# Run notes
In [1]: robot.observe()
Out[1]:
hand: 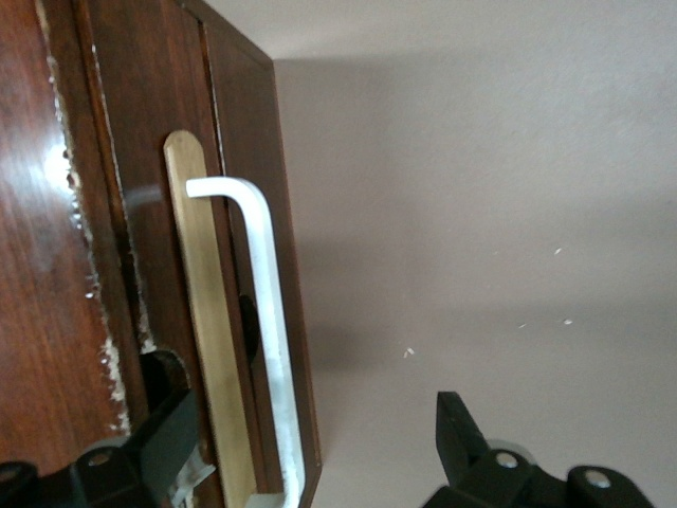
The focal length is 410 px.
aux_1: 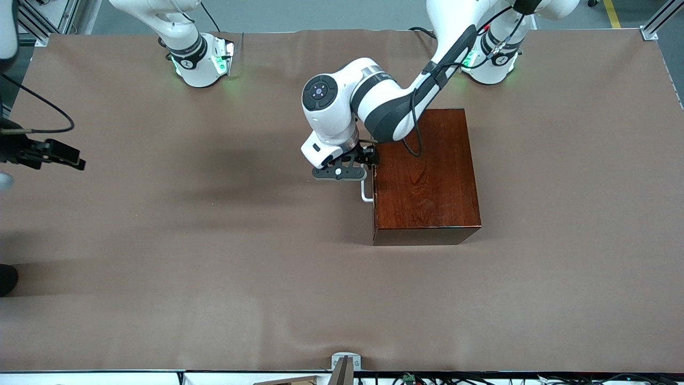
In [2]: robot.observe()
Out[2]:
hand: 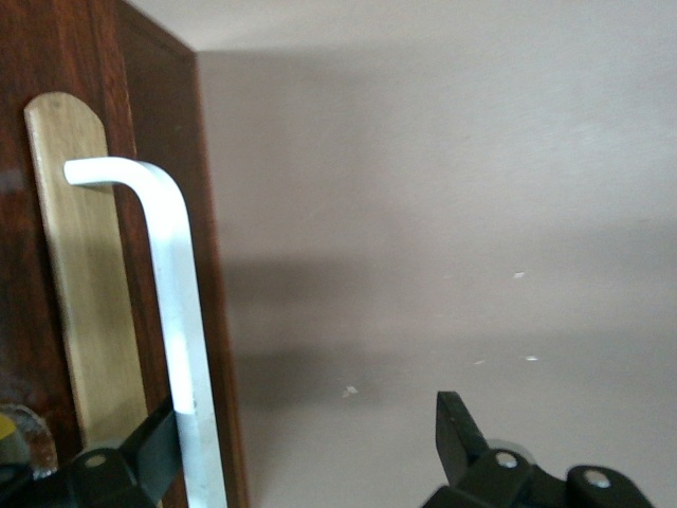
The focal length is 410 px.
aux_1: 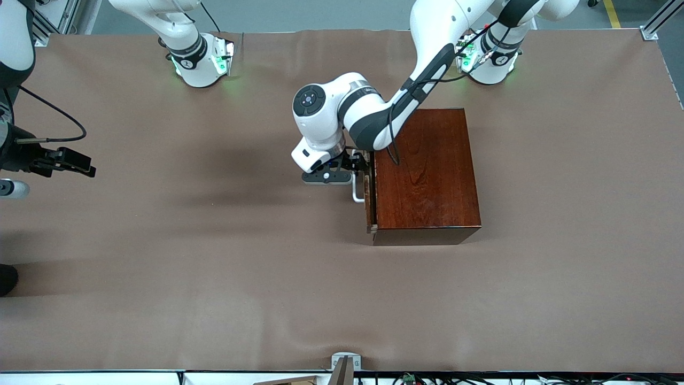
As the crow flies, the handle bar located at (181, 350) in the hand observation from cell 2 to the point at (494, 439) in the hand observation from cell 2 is 23.1 cm.
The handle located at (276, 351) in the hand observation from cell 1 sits 17.9 cm from the camera.
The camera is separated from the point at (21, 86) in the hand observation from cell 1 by 11.6 cm.
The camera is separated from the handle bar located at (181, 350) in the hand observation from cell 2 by 12.7 cm.
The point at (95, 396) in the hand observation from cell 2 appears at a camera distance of 13.4 cm.
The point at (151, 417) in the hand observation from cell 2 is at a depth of 12.7 cm.
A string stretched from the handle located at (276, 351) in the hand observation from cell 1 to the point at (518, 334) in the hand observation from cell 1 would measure 21.4 cm.
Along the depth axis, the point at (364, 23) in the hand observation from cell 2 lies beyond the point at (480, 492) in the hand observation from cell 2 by 16.5 cm.
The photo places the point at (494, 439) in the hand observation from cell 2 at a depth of 27.3 cm.
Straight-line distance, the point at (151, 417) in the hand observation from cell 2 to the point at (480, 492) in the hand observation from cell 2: 9.7 cm.
